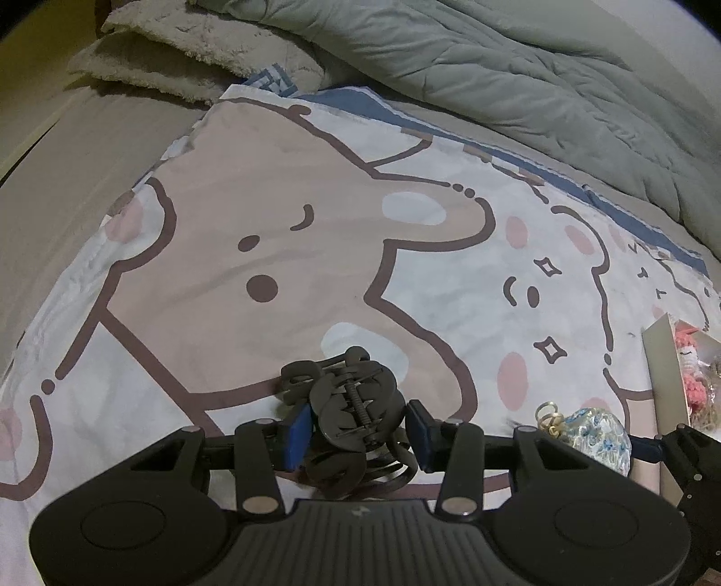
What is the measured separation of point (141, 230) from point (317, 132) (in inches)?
8.57

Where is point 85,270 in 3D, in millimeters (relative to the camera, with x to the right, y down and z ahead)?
(-223, -48, 202)

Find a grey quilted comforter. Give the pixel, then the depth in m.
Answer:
(517,76), 0.428 m

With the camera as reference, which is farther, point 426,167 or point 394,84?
point 394,84

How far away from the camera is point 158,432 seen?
0.180 meters

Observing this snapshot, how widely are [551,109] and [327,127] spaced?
1.398ft

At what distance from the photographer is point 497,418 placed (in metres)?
0.226

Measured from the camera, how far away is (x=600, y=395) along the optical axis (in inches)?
9.71

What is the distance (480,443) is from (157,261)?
26.4 cm

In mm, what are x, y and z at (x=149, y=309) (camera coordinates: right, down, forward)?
(-158, -15, 216)

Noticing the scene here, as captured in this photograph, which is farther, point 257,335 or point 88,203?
point 88,203

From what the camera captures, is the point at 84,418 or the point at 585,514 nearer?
the point at 585,514

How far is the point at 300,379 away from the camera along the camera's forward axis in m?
0.179

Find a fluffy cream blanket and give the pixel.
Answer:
(180,49)

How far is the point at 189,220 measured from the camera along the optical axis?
0.259m

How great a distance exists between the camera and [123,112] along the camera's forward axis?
0.341 meters

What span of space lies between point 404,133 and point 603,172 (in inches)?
17.69

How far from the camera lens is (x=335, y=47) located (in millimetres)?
381

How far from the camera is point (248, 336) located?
0.742 feet

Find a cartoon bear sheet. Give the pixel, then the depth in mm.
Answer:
(280,252), 267 mm
